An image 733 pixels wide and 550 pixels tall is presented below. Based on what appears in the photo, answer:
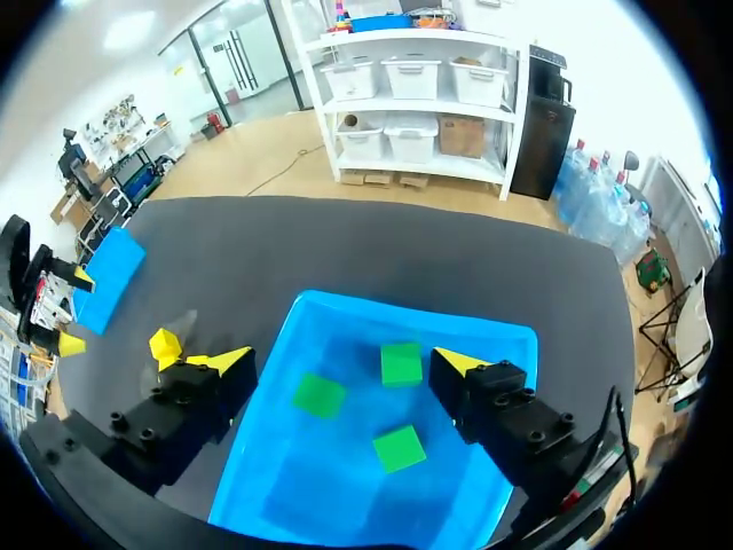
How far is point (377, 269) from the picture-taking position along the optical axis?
0.842 ft

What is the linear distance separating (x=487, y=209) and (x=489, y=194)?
0.466 ft

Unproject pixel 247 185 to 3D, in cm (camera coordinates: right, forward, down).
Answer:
(-87.5, 182.2, -69.3)

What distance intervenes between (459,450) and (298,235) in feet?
0.982

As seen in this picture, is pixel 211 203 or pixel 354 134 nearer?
pixel 211 203

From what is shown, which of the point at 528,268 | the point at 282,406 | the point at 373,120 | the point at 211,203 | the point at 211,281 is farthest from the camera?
the point at 373,120

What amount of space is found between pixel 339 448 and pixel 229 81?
426.2 cm

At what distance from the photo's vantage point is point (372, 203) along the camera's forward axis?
317 mm

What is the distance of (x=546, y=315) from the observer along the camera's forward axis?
0.603ft

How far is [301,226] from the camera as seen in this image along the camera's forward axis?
319mm

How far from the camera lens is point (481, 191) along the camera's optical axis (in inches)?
49.93

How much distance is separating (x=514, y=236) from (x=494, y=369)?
0.763ft

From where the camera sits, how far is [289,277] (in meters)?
0.273

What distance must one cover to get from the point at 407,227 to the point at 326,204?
121 mm

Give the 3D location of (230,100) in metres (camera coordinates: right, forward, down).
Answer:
(-1.930, 2.809, -2.662)

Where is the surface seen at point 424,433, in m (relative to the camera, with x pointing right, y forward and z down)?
(0.057, 0.154, 0.132)

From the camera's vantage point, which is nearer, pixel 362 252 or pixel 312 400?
pixel 312 400

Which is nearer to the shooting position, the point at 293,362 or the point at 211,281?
the point at 293,362

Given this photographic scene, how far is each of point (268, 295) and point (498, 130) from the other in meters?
1.683

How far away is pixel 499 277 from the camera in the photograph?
22.0cm

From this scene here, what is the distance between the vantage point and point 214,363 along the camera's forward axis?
8.5 cm

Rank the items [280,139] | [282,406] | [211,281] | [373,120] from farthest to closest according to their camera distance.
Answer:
1. [280,139]
2. [373,120]
3. [211,281]
4. [282,406]

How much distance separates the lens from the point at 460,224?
27.1 cm
